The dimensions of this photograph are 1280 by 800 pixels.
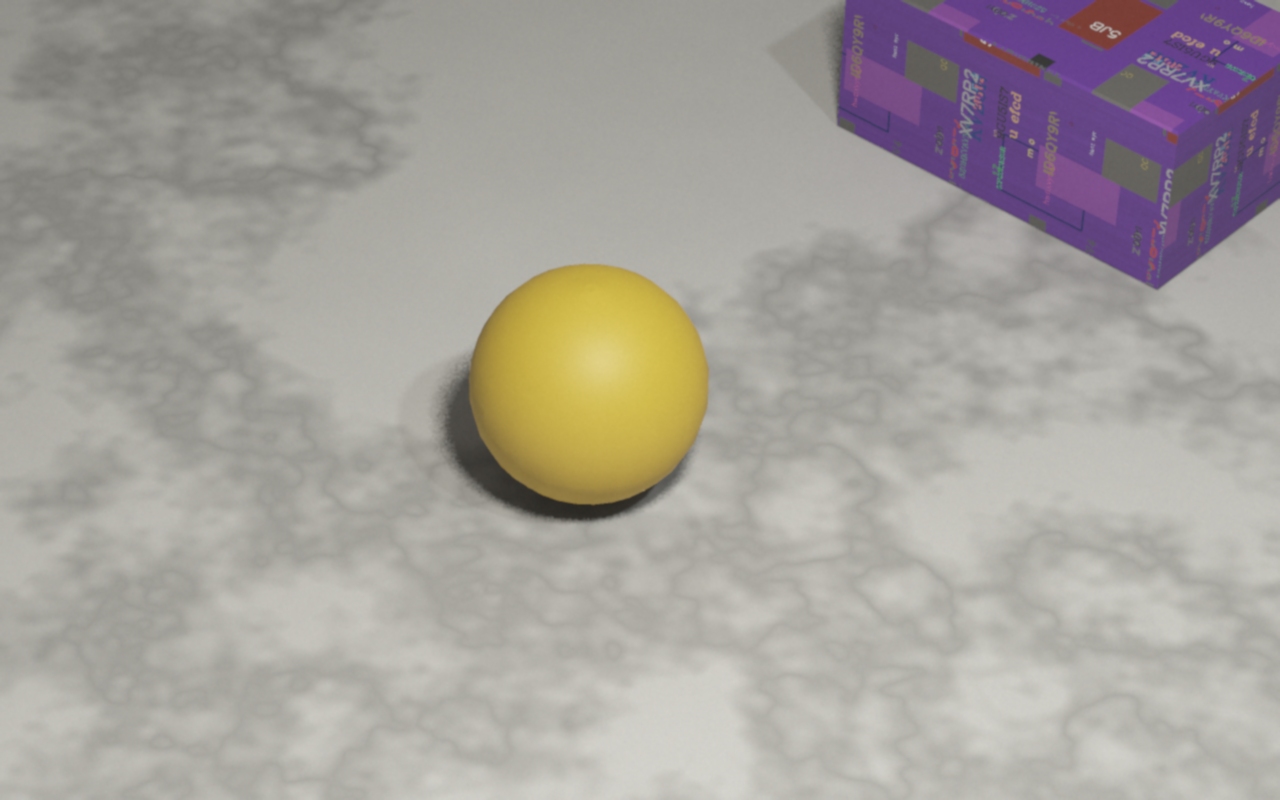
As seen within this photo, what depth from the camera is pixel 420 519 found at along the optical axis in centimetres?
108.3

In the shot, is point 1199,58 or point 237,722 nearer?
point 237,722

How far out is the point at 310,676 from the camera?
1032 mm

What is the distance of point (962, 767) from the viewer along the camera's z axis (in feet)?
3.317

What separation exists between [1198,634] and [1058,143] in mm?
185

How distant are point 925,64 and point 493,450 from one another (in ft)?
0.701

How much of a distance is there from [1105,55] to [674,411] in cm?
20.1

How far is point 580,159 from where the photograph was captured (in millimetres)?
1219

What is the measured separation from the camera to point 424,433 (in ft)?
3.649

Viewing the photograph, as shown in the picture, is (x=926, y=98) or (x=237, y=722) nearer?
(x=237, y=722)

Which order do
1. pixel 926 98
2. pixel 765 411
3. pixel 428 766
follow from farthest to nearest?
pixel 926 98
pixel 765 411
pixel 428 766

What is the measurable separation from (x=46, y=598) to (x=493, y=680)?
0.126m

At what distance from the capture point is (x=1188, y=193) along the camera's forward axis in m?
1.158

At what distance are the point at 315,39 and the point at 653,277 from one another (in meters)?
0.167

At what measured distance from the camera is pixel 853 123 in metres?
1.229

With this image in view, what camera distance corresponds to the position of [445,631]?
1.047 meters

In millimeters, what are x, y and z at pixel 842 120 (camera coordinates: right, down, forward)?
(64, -89, 1232)

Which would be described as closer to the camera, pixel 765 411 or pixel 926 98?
pixel 765 411

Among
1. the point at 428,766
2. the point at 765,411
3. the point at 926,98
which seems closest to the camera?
the point at 428,766

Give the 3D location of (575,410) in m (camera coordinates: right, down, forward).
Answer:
(-0.017, 0.003, 1.046)

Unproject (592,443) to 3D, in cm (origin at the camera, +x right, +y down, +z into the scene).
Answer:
(-1.3, 1.2, 104.9)

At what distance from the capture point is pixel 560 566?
3.507 feet

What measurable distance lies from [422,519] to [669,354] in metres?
0.087
